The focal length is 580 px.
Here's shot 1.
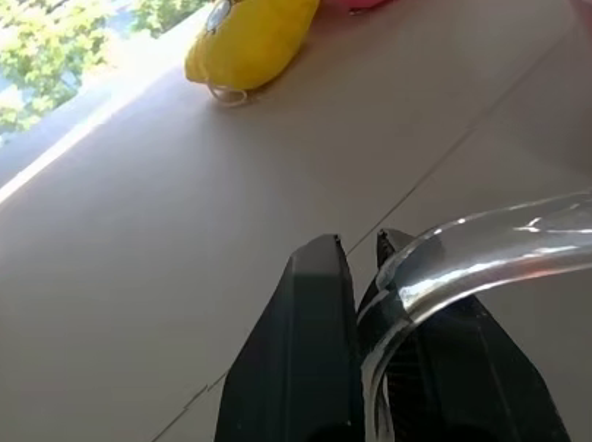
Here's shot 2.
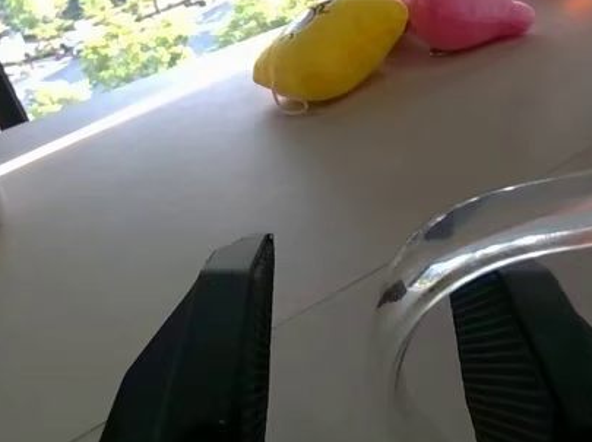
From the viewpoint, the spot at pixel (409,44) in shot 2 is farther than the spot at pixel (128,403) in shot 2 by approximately 0.351 m.
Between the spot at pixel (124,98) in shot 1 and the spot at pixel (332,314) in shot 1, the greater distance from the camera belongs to the spot at pixel (124,98) in shot 1.
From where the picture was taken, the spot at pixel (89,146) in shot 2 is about 0.416 m away.
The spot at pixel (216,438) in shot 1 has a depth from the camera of 0.065 m.
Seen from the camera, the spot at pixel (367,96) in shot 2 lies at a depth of 0.353 m.
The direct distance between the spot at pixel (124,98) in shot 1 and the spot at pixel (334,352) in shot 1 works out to 0.446 m.
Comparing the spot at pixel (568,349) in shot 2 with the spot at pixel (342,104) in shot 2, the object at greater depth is the spot at pixel (342,104) in shot 2.
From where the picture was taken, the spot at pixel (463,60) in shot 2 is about 0.367 m away.
